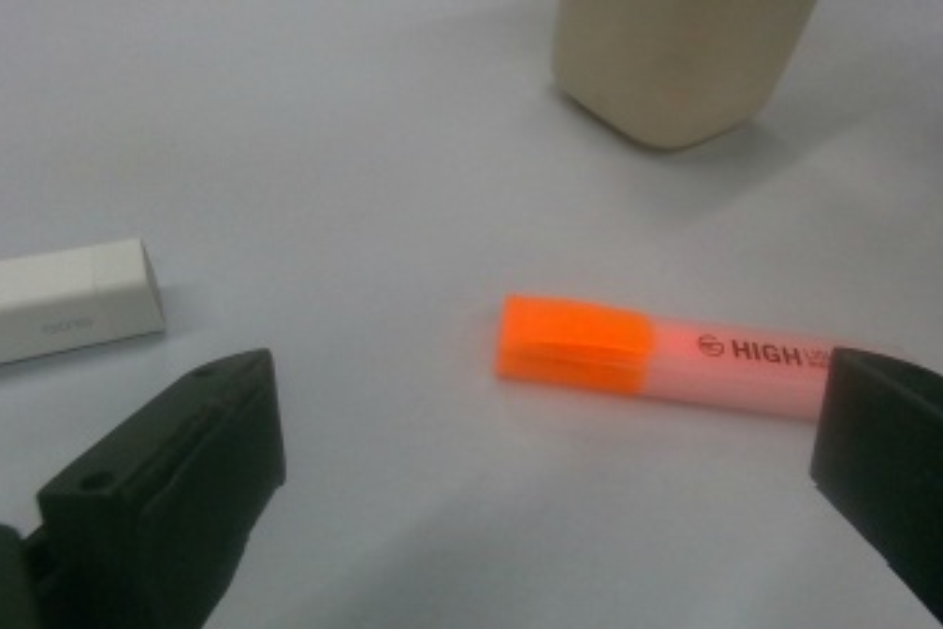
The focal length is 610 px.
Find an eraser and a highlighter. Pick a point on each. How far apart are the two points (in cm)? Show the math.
Eraser: at (18, 313), depth ≈ 14.6 cm
Highlighter: at (680, 355), depth ≈ 16.3 cm
Gap across the image ≈ 16.5 cm
Depth gap = 16.3 - 14.6 = 1.7 cm
Distance = √(gap across the image² + depth gap²) = √(16.5² + 1.7²) = 16.6 cm
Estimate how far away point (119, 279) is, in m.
0.15
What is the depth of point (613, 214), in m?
0.22
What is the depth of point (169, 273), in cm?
18.3
